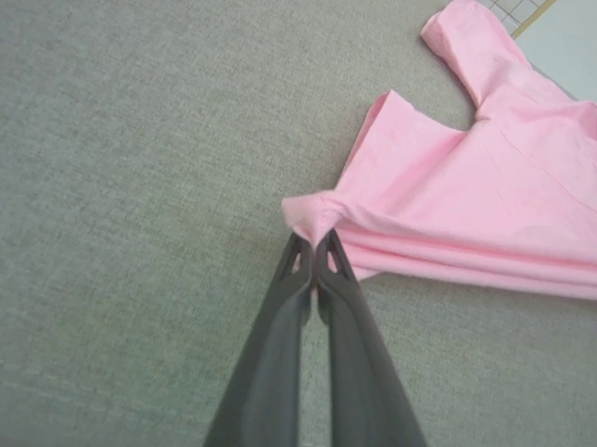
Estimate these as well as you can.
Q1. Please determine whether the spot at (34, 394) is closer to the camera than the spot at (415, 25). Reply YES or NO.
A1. YES

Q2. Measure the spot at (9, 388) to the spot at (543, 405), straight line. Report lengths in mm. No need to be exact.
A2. about 257 millimeters

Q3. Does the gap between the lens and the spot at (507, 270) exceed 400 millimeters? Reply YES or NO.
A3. NO

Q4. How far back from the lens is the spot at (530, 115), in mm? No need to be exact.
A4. about 237 millimeters

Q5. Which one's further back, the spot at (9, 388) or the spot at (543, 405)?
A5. the spot at (543, 405)

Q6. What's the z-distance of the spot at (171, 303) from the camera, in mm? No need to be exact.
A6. about 125 millimeters

